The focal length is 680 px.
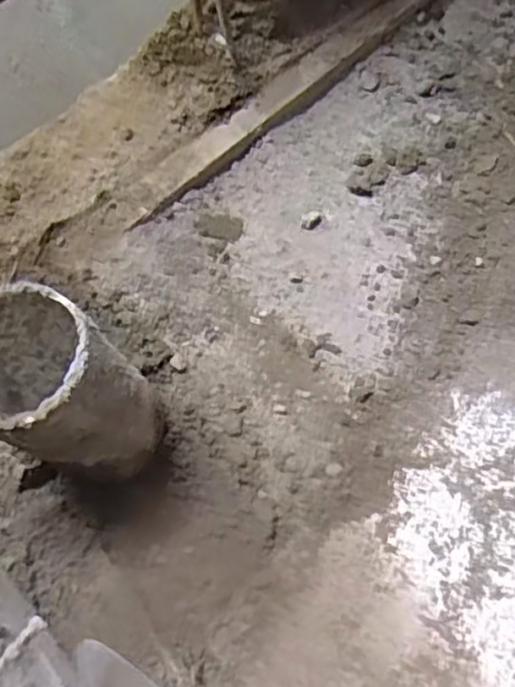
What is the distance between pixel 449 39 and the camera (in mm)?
701

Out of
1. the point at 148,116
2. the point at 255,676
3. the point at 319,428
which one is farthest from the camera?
the point at 148,116

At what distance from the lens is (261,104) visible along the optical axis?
66.6cm

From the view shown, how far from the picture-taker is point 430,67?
69.0 cm

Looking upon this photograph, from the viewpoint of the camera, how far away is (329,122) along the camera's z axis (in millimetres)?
683

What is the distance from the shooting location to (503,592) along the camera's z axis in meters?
0.511

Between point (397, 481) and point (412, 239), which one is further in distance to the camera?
point (412, 239)

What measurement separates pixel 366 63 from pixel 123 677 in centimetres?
60.0

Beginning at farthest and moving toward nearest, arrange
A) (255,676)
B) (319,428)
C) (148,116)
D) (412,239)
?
(148,116)
(412,239)
(319,428)
(255,676)

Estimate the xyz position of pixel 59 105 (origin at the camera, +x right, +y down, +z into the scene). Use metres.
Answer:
(-0.552, -0.668, 1.882)

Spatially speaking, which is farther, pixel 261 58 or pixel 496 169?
pixel 261 58

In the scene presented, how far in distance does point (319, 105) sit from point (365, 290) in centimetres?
21.8

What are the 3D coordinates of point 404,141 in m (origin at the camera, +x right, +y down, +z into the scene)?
(0.147, -0.202, 0.658)

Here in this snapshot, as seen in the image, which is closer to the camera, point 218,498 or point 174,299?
point 218,498

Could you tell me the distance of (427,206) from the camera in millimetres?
632

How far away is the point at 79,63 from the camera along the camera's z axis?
178.5 centimetres

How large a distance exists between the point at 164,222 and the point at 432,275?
25.5cm

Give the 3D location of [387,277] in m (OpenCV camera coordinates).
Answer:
(0.120, -0.061, 0.612)

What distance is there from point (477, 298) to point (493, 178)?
0.419ft

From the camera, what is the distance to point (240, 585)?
527mm

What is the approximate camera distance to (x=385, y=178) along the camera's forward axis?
0.645 metres

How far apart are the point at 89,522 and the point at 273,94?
17.16 inches

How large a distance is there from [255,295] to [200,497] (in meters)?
0.186
